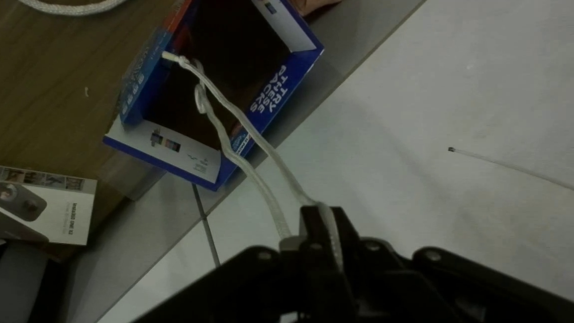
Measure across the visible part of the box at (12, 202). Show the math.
Real span ≈ 12.1 cm
Edges: (7, 238), (17, 169)
Span in the image = √((17 - 7)² + (238 - 169)²) = 70 px
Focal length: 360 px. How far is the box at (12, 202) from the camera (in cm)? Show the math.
Depth = focal length · real span / span in the image = 360 · 12.1 / 70 = 62.2 cm
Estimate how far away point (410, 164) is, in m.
0.329
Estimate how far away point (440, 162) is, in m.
0.308
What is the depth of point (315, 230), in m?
0.142
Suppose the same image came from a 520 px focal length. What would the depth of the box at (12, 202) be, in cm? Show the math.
Depth = focal length · real span / span in the image = 520 · 12.1 / 70 = 89.9 cm
